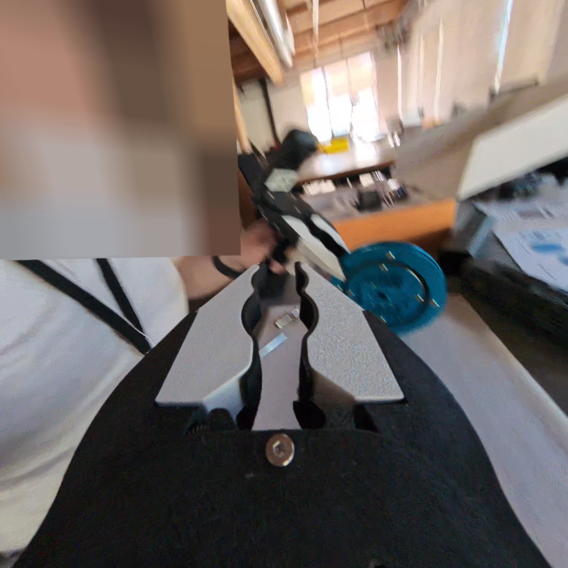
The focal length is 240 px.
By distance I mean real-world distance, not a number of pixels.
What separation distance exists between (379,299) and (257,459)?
24.8cm

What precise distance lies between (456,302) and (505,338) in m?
0.074

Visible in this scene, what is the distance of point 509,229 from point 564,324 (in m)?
0.311

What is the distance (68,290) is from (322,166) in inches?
72.89

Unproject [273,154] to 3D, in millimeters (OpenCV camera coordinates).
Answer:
(-13, -164, 301)

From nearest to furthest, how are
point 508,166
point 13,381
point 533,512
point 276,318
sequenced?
point 533,512, point 13,381, point 276,318, point 508,166

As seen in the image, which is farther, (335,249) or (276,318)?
(276,318)

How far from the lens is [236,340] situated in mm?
82

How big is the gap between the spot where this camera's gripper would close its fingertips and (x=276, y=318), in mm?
234

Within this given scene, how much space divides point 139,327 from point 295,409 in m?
0.226

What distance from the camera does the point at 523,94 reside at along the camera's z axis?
0.585 metres

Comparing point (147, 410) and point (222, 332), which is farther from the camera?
point (222, 332)

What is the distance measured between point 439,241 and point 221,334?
1.671 ft

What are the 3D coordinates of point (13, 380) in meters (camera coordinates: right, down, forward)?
(-0.237, 0.085, 0.209)

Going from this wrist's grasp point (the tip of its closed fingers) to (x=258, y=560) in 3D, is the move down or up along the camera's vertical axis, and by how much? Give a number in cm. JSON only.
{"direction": "down", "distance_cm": 5.7}

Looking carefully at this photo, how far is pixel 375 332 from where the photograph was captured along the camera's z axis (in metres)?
0.085

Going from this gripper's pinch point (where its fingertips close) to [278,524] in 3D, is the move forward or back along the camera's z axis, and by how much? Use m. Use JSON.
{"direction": "back", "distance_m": 0.113}

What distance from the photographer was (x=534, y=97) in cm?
55.9

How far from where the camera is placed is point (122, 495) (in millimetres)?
44

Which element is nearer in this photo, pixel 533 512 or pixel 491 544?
pixel 491 544

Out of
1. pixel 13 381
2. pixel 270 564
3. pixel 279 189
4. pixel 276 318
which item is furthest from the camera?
pixel 276 318

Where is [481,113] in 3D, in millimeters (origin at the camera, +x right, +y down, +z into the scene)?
(513, -444, 620)

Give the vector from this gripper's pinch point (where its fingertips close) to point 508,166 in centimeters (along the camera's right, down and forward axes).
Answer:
(38.0, -18.6, 24.9)

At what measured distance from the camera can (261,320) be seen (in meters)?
0.379

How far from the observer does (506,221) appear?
0.476 m

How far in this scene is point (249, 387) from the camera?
2.85 inches

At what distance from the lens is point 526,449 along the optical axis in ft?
0.564
